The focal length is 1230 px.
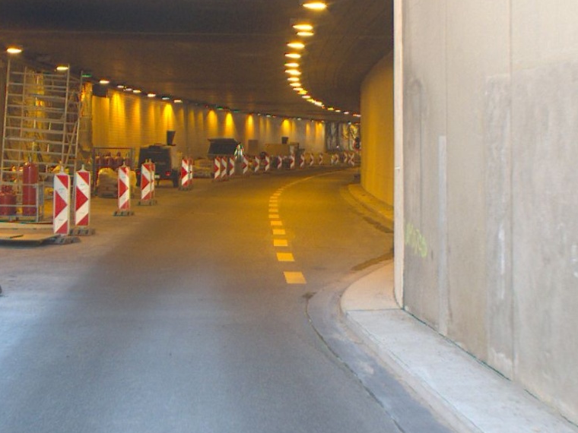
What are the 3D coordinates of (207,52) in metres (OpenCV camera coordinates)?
(-2.52, -4.81, 37.69)

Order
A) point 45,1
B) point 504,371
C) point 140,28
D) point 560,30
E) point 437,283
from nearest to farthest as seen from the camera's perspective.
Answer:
1. point 560,30
2. point 504,371
3. point 437,283
4. point 45,1
5. point 140,28

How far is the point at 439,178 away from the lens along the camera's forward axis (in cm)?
1099

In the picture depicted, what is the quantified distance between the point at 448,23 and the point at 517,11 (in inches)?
80.4

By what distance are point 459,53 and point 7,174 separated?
24.4 meters

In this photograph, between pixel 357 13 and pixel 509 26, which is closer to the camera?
pixel 509 26

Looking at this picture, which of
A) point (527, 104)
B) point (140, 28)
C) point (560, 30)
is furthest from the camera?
point (140, 28)

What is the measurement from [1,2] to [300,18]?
21.5 ft

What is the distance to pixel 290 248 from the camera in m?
21.4

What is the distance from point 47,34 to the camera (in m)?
31.7

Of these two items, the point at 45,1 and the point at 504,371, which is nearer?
the point at 504,371

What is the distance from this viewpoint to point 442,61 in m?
10.7

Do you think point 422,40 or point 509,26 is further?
point 422,40

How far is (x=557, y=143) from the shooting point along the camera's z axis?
760cm

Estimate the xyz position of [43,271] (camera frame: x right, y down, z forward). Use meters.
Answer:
(-3.31, 0.71, 16.38)

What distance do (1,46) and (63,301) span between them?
2436 cm

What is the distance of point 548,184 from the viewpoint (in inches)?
307

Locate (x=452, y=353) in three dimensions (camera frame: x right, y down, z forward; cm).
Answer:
(127, 102, 977)

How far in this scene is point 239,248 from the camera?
21.0 meters

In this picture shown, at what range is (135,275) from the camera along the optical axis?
16208 millimetres

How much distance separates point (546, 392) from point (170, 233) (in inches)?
659

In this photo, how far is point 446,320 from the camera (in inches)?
424

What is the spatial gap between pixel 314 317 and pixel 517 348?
13.9 ft
